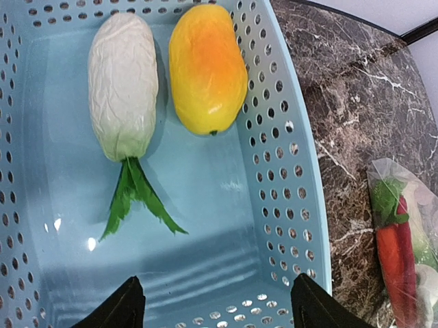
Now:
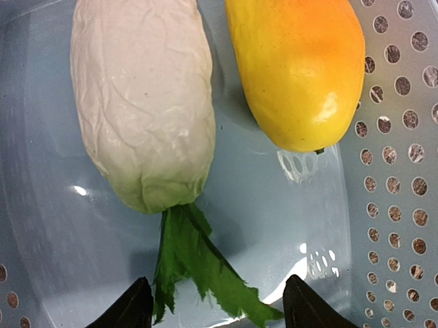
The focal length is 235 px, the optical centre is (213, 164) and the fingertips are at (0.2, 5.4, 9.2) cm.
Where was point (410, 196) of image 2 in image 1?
[278, 169]
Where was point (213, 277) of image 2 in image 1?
[147, 197]
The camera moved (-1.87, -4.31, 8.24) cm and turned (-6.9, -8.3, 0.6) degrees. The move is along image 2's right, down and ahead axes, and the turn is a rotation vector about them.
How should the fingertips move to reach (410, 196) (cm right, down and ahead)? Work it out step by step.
In image 1: (278, 169)
Lens distortion: too large to triangulate
Depth by eye ≈ 8.1 cm
Right of the camera ≈ 9.1 cm
Down from the camera ≈ 1.5 cm
Offset = (right, down, depth) − fingertips = (9.1, 1.5, 8.1) − (0.2, 5.4, 9.2) = (8.9, -3.9, -1.1) cm
Between the fingers? no
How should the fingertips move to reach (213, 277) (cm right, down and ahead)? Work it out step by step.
In image 1: (147, 197)
Lens distortion: too large to triangulate
Depth by eye ≈ 8.6 cm
Right of the camera ≈ 0.0 cm
Down from the camera ≈ 4.5 cm
Offset = (right, down, depth) − fingertips = (0.0, 4.5, 8.6) − (0.2, 5.4, 9.2) = (-0.2, -0.9, -0.6) cm
Between the fingers? maybe
